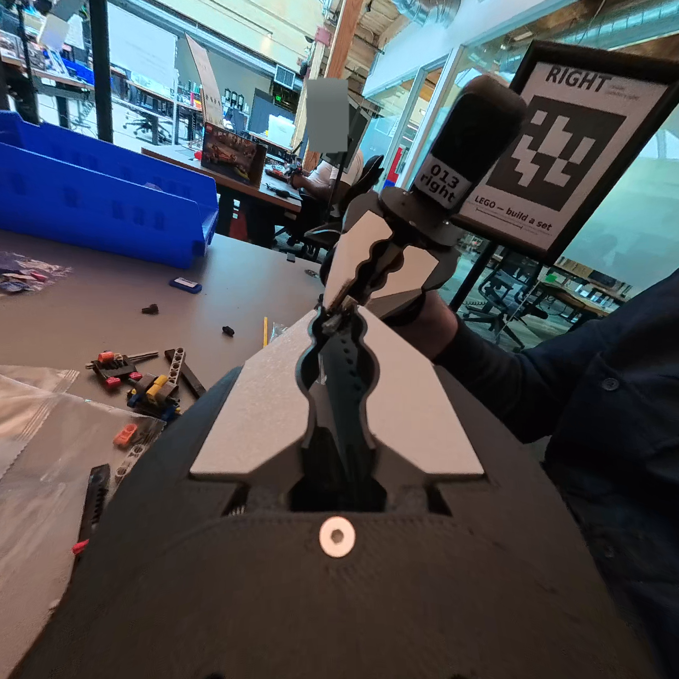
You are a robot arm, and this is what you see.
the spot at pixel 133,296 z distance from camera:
0.335 m
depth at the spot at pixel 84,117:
3.236 m
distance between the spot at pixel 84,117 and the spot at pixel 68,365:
4.755 m
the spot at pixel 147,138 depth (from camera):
4.676 m
